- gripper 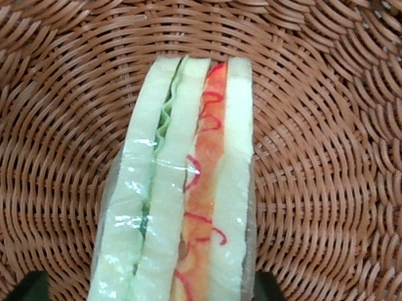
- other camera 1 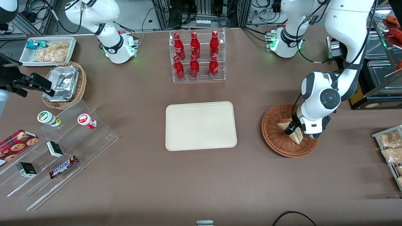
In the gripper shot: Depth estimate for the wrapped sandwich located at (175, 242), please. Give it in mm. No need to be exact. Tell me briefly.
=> The camera is 125 mm from the wrapped sandwich located at (175, 242).
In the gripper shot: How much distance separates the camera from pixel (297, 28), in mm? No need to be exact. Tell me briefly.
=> Roughly 192 mm from the viewpoint.
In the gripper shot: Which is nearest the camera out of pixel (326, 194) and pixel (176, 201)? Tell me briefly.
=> Closer: pixel (176, 201)
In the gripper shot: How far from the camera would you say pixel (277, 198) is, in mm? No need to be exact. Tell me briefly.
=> About 213 mm.
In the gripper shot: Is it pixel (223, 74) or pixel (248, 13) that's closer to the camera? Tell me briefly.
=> Should be pixel (223, 74).
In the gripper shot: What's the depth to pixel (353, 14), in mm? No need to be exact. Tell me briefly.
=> The depth is 167 mm.
